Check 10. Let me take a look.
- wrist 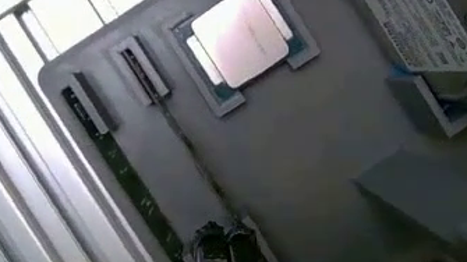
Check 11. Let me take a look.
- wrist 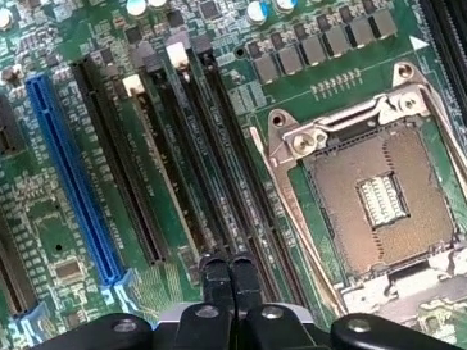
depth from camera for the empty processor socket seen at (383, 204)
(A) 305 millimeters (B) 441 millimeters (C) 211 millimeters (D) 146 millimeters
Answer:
C
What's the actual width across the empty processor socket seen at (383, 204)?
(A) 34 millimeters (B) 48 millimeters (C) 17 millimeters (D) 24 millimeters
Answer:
B
